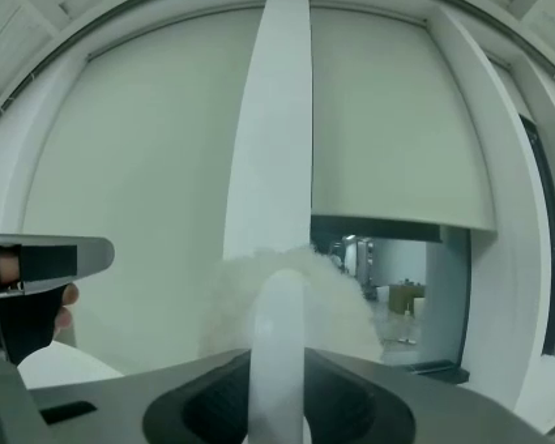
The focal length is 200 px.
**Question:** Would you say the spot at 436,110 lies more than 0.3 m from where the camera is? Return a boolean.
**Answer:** true

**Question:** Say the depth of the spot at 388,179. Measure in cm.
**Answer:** The camera is 66 cm from the spot at 388,179.

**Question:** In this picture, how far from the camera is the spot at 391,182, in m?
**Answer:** Depth: 0.65 m.

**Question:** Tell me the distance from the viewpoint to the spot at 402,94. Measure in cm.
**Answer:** Depth: 75 cm.

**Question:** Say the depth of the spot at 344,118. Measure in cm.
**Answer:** About 73 cm from the camera.

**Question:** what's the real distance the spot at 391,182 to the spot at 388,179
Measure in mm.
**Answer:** Around 13 mm, point to point.

